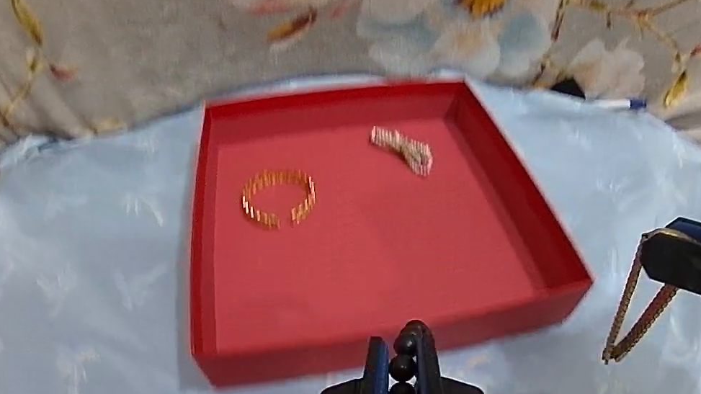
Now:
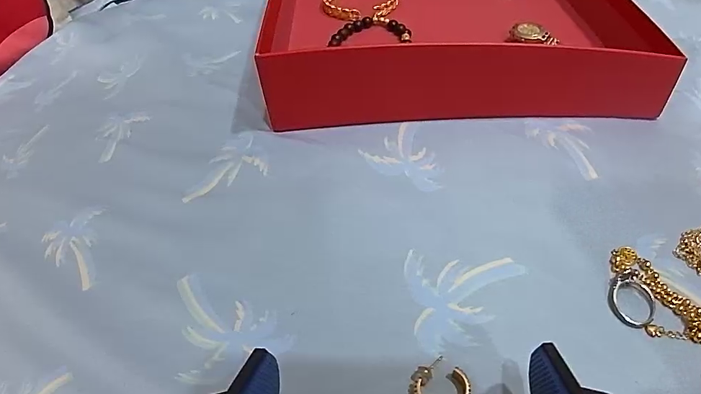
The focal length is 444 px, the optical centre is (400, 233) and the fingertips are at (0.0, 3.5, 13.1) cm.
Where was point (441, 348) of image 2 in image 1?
out of view
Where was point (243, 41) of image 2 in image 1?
[169, 249]
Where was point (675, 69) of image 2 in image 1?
[582, 291]
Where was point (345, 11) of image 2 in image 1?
[264, 217]
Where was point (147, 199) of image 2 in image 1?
out of view
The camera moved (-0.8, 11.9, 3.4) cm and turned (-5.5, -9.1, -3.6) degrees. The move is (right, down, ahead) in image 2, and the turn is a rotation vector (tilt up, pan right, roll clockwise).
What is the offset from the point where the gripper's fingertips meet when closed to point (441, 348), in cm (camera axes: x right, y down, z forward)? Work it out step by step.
In image 1: out of view, so can't triangulate
Estimated depth ≈ 14.2 cm
Right of the camera ≈ 1.4 cm
Down from the camera ≈ 3.8 cm
Offset = (right, down, depth) - fingertips = (1.4, 3.8, 14.2) - (0.0, 3.5, 13.1) = (1.4, 0.3, 1.1) cm
Between the fingers? maybe
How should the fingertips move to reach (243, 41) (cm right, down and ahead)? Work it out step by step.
In image 1: (169, 249)
Lens distortion: too large to triangulate
Estimated depth ≈ 29.4 cm
Right of the camera ≈ -11.7 cm
Down from the camera ≈ -14.3 cm
Offset = (right, down, depth) - fingertips = (-11.7, -14.3, 29.4) - (0.0, 3.5, 13.1) = (-11.7, -17.8, 16.3) cm
Between the fingers? no
